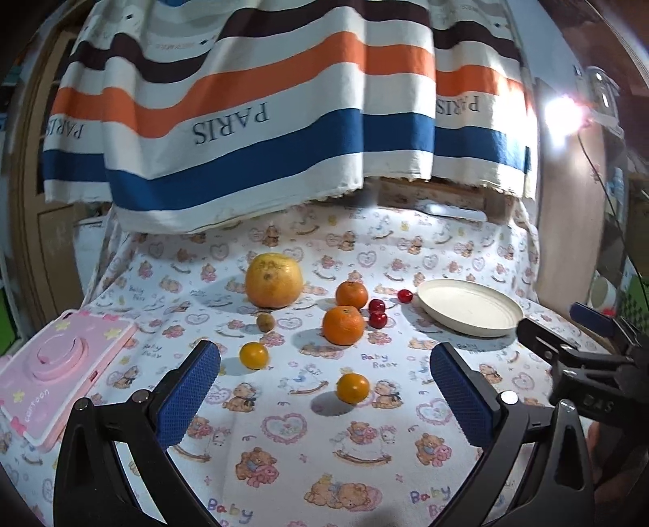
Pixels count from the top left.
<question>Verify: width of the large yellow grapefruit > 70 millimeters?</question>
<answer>yes</answer>
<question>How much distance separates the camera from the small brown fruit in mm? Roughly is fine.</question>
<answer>about 299 millimeters</answer>
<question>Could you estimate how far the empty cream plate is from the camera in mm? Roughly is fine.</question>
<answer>about 372 millimeters</answer>
